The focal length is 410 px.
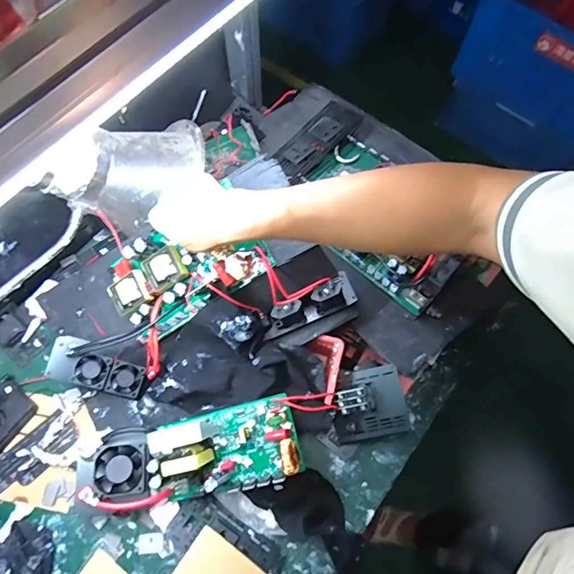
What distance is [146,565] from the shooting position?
52.5cm

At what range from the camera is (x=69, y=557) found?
524mm

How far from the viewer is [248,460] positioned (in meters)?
0.521

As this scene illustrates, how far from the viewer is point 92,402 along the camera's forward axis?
59.0cm

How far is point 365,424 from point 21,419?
48.1 cm

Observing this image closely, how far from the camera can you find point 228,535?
51.8 cm

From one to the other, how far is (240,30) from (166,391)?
1.830ft

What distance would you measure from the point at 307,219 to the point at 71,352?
355 mm

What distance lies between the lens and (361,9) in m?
1.720

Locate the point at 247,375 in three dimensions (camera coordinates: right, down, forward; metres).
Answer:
(-0.051, 0.114, 0.534)

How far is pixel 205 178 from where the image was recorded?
460 mm

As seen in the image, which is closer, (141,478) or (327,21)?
(141,478)

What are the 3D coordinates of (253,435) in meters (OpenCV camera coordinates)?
(-0.042, 0.188, 0.525)

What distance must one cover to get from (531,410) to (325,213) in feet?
2.164

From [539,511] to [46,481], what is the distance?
2.818 ft

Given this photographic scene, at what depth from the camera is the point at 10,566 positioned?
0.478 metres

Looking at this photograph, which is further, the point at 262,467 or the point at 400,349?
the point at 400,349

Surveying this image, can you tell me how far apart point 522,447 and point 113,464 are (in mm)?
737

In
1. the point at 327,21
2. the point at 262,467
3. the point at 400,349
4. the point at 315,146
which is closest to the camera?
the point at 262,467

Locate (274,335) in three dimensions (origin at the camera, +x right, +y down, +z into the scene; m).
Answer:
(-0.017, 0.065, 0.561)

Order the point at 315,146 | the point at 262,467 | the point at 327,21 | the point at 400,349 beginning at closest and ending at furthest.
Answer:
the point at 262,467 → the point at 400,349 → the point at 315,146 → the point at 327,21

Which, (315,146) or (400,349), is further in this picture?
(315,146)

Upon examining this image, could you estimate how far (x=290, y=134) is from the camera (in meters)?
0.773
